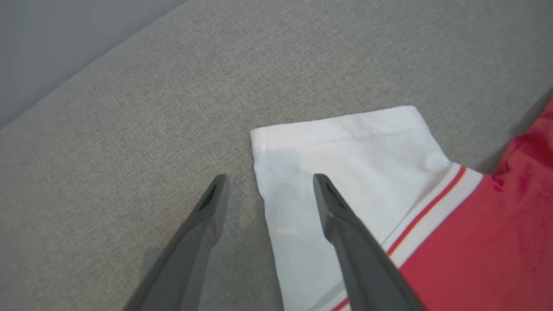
Prompt: dist the point at (358, 203) to the point at (284, 200)?
(A) 10.9 cm (B) 5.0 cm
Response: B

Prompt: Please tell me the depth of the point at (205, 96) as seen from the camera.
(A) 51.8 cm (B) 15.5 cm (C) 28.4 cm
Response: B

Prompt: How far back from the lens is the point at (290, 72)?
(A) 10.1 cm (B) 16.1 cm
Response: B

